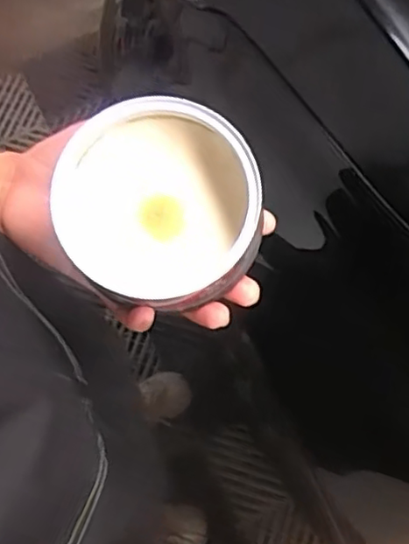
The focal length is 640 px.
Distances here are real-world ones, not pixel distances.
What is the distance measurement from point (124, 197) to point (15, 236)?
78 mm

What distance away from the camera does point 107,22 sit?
1.246m

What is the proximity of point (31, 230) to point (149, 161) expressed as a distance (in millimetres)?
86

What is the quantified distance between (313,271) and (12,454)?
1.295ft

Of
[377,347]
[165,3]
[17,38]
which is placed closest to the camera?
[377,347]

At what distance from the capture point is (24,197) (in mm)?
403

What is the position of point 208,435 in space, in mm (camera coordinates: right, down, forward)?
(8, 390, 1490)

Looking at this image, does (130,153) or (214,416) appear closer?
(130,153)

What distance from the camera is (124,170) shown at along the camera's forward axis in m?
0.386

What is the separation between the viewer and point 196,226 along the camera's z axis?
1.266ft

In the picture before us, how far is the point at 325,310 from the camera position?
64.1cm

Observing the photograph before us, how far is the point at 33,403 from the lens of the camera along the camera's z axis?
1.080ft

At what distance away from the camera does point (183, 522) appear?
1.328 meters

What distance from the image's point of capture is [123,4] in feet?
3.955

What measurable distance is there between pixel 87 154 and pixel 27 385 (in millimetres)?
137

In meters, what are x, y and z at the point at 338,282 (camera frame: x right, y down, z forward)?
(0.132, 0.011, 0.622)

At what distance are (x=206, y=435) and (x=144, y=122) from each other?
1203 mm

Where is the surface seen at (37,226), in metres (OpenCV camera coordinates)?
(-0.103, -0.028, 0.404)

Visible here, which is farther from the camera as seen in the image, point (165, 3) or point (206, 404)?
point (206, 404)

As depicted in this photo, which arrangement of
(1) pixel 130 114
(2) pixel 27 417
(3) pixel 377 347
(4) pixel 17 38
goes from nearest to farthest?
1. (2) pixel 27 417
2. (1) pixel 130 114
3. (3) pixel 377 347
4. (4) pixel 17 38

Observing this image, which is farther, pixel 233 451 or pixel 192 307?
pixel 233 451

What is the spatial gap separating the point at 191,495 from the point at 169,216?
3.834ft

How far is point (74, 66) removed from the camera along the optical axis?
77.59 inches
